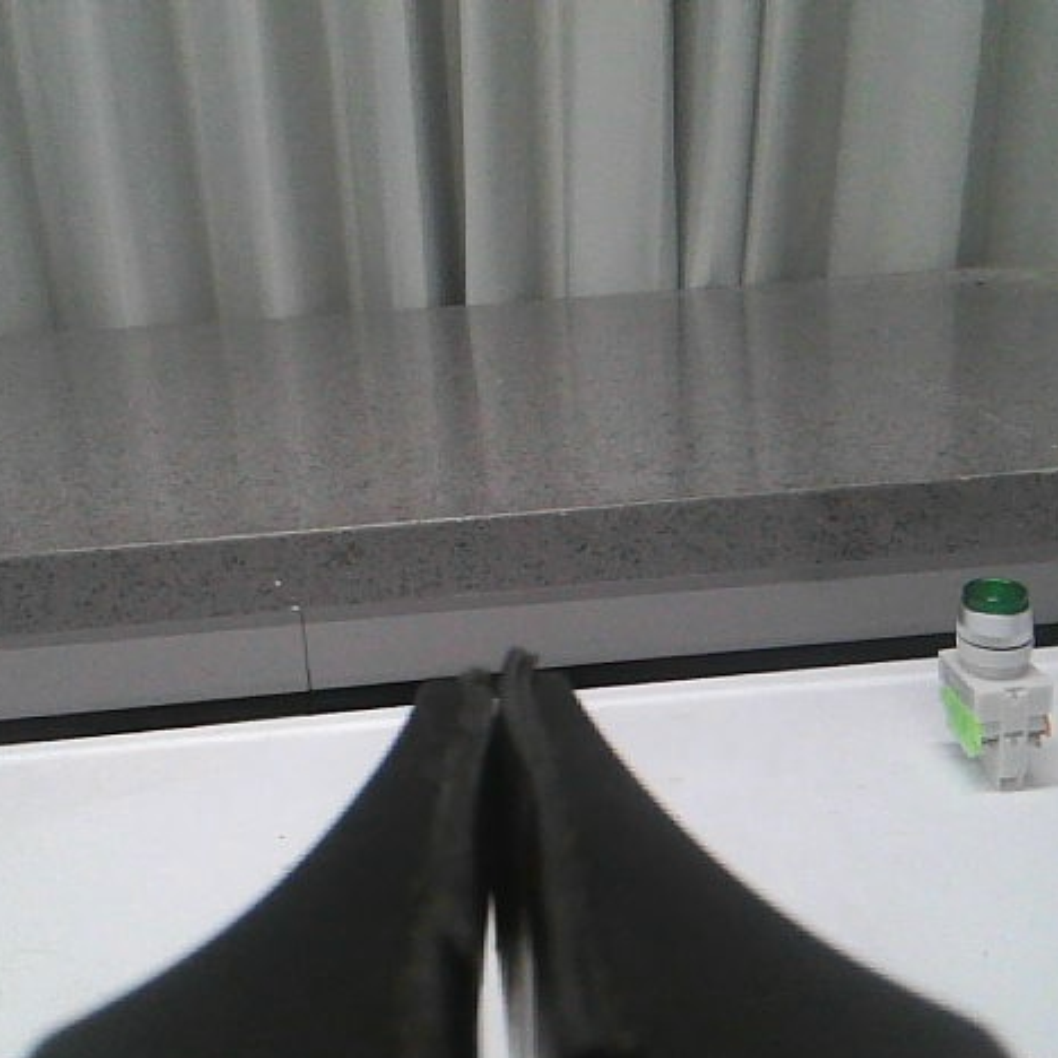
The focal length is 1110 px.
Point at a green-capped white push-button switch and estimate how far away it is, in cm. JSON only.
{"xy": [993, 708], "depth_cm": 43.6}
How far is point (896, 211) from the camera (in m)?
1.17
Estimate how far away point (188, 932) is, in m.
0.40
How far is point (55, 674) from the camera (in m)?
0.53
